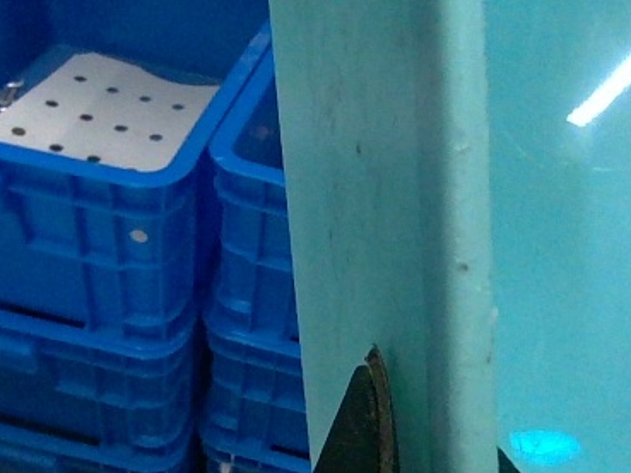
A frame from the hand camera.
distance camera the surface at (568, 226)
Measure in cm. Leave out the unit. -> 16.4
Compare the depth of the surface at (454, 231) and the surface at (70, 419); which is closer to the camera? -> surface at (454, 231)
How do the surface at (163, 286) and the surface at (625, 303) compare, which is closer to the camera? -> surface at (625, 303)
